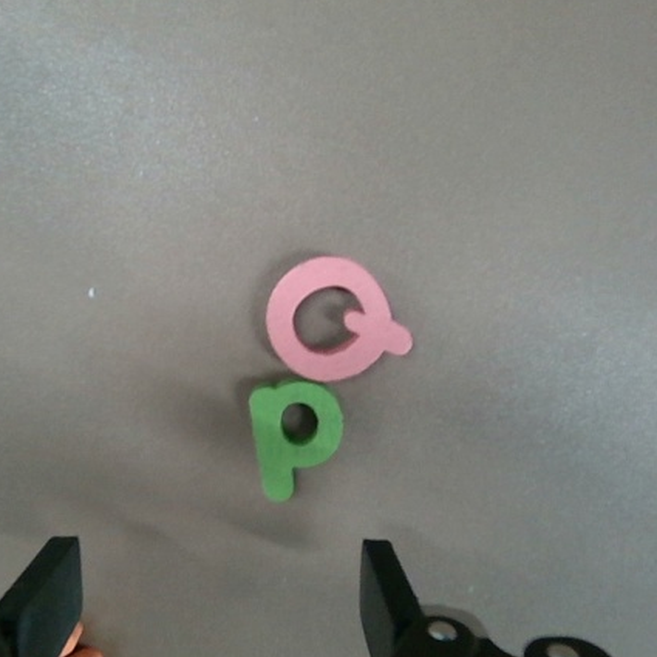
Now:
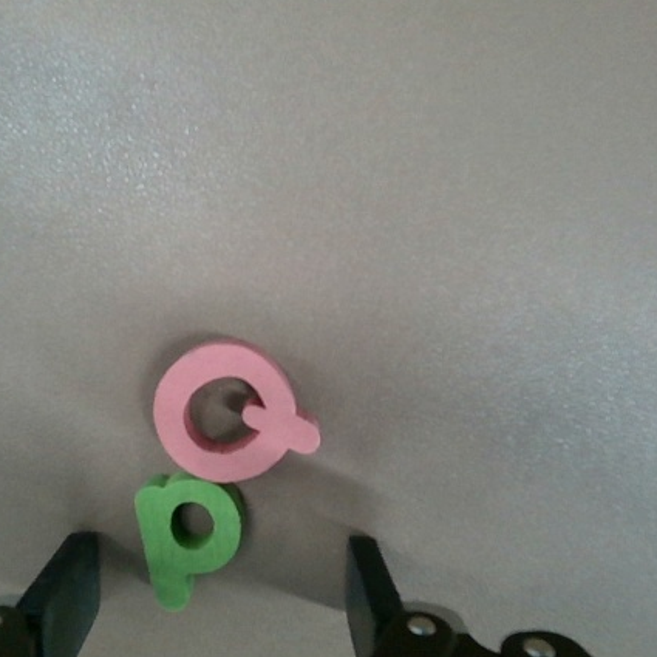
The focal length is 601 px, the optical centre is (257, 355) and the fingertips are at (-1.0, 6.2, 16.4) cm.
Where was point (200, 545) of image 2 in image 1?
[307, 441]
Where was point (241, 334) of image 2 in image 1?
[342, 251]
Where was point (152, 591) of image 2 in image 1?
[260, 485]
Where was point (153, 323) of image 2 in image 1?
[263, 241]
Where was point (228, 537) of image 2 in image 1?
[330, 433]
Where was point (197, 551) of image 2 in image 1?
[303, 446]
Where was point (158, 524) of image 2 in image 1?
[269, 423]
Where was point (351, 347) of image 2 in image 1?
[437, 264]
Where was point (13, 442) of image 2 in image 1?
[135, 348]
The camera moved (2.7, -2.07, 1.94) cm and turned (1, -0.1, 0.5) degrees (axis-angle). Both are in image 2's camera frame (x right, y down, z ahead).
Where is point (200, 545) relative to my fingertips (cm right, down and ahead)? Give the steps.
Match in image 1: (307, 441)
Lens distortion: small
Corrected for the turn = (307, 441) rotated by (-1, 0.1, -0.5) degrees = (309, 451)
Shift in x = 309 - 200 = 109 px
Pixels from centre = 309 - 257 = 52 px
Depth = (focal length * move right - pixels from centre * move ahead) / shift = (601 * 2.7 - 52 * 1.94) / 109 = (1622.7 - 100.88) / 109 = 1521.82 / 109 = 14.0 cm
Right of the camera = (x - centre x) * depth / focal length = (200 - 257) * 14.0 / 601 = -1.3 cm
Down from the camera = (y - centre y) * depth / focal length = (545 - 355) * 14.0 / 601 = 4.4 cm
Offset = (right, down, depth) - fingertips = (-1.3, 4.4, 14.0) - (-1.0, 6.2, 16.4) = (-0.3, -1.8, -2.4) cm
Would the fingertips close on that exact spot? no
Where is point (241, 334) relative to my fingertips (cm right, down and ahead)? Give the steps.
Match in image 1: (342, 251)
Lens distortion: small
Corrected for the turn = (342, 251) rotated by (-1, 0.1, -0.5) degrees = (342, 261)
Shift in x = 342 - 241 = 101 px
Pixels from centre = 342 - 257 = 85 px
Depth = (focal length * move right - pixels from centre * move ahead) / shift = (601 * 2.7 - 85 * 1.94) / 101 = (1622.7 - 164.9) / 101 = 1457.8 / 101 = 14.4 cm
Right of the camera = (x - centre x) * depth / focal length = (241 - 257) * 14.4 / 601 = -0.4 cm
Down from the camera = (y - centre y) * depth / focal length = (334 - 355) * 14.4 / 601 = -0.5 cm
Offset = (right, down, depth) - fingertips = (-0.4, -0.5, 14.4) - (-1.0, 6.2, 16.4) = (0.6, -6.7, -2.0) cm
Would the fingertips close on that exact spot? no
